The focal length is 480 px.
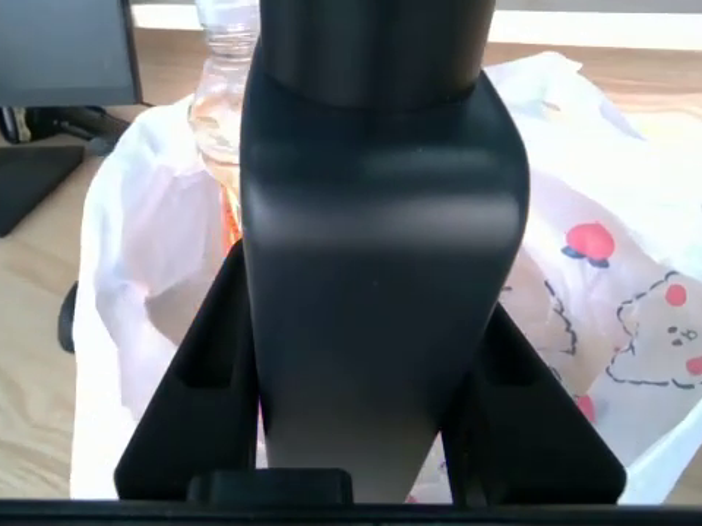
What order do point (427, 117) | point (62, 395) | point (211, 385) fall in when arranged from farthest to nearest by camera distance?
point (62, 395), point (211, 385), point (427, 117)

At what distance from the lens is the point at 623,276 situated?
0.285 m

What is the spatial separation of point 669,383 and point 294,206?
241 mm

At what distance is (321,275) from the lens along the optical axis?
0.200 ft

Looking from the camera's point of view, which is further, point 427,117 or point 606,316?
point 606,316

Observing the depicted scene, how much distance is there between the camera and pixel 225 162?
0.190m

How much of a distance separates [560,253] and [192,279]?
0.728 ft

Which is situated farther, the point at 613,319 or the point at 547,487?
the point at 613,319

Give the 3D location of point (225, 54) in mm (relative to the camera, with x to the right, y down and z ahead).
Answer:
(-47, -79, 176)

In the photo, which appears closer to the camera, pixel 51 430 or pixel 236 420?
pixel 236 420

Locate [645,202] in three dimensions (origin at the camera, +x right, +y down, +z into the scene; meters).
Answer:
(0.141, -0.029, 0.243)

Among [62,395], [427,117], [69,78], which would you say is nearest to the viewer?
[427,117]

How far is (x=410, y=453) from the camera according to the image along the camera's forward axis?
0.100 meters

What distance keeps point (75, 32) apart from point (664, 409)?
0.477 meters

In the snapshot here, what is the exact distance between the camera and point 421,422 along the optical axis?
0.299 ft

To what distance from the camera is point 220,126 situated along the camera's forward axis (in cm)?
18.4

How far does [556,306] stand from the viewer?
1.081ft

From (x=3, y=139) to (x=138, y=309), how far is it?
1.693 feet

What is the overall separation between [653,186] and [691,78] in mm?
203

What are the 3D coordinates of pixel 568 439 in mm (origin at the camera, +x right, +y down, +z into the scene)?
(33, 27, 76)

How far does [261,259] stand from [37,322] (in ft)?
1.184

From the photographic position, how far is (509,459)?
0.072 metres

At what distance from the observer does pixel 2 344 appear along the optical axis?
0.320m
